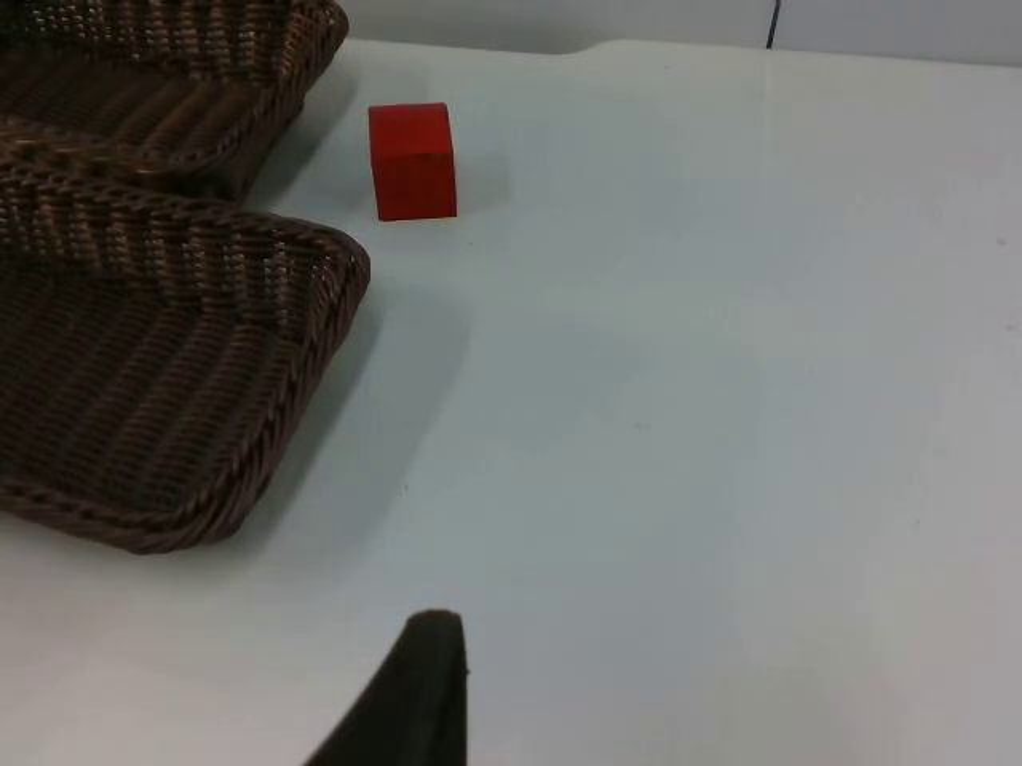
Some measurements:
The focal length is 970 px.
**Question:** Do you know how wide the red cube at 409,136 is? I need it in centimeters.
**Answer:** 4.7 cm.

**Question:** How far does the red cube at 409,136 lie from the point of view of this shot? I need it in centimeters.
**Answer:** 57.0 cm.

